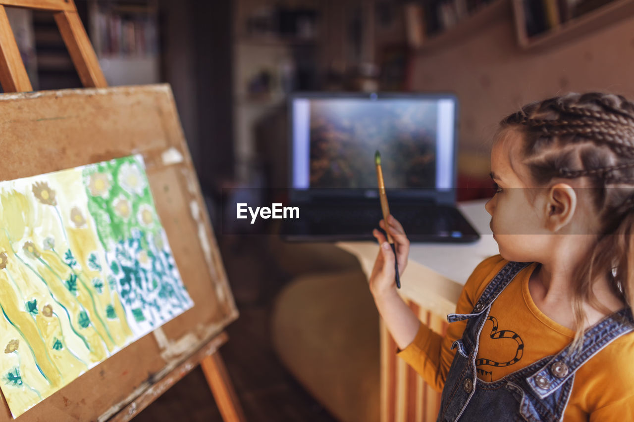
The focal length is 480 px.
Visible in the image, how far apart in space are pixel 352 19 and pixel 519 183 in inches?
135

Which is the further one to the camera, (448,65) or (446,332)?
(448,65)

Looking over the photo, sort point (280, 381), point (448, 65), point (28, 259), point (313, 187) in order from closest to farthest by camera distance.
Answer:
point (28, 259) → point (313, 187) → point (280, 381) → point (448, 65)

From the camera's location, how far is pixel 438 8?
246cm

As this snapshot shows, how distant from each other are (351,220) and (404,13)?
229cm

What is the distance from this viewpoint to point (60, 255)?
0.68 meters

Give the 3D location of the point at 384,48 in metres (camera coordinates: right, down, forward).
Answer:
(0.45, -1.09, 3.21)

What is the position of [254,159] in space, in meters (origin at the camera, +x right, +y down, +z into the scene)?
(-0.53, -0.44, 4.08)

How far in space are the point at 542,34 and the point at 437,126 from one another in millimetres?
868

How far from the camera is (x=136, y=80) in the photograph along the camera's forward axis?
12.8 feet

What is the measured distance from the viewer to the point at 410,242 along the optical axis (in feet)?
3.05

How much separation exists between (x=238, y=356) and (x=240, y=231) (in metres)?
1.84

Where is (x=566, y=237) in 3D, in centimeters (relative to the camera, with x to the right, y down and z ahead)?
(29, 3, 55)

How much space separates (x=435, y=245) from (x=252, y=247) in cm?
254

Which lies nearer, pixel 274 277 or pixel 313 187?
pixel 313 187

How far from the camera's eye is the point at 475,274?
695 mm

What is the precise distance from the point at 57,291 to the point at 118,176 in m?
0.22

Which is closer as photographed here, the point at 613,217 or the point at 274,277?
the point at 613,217

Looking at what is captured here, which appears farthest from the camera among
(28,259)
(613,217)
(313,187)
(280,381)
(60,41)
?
(60,41)

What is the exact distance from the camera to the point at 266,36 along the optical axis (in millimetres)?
4062

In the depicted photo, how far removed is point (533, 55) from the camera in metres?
1.94

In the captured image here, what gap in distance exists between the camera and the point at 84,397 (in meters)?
0.67

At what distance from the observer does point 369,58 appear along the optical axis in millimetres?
3463
